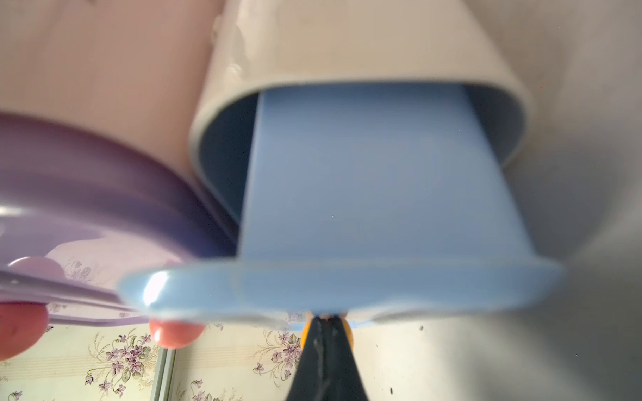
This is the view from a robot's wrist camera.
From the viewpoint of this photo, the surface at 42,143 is 41 millimetres away.
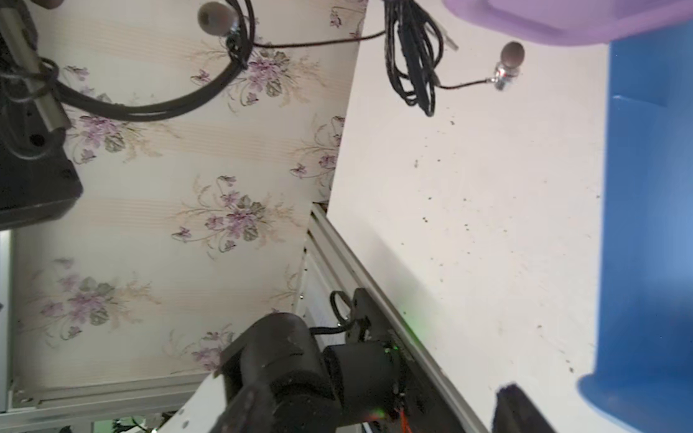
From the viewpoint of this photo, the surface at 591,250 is 229 millimetres away.
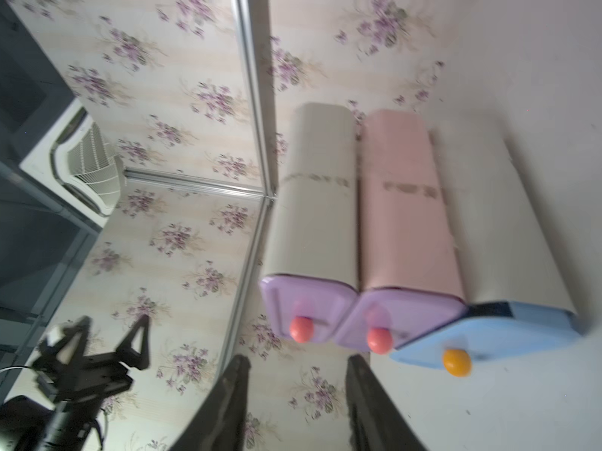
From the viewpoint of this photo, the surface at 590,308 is 174 millimetres away.
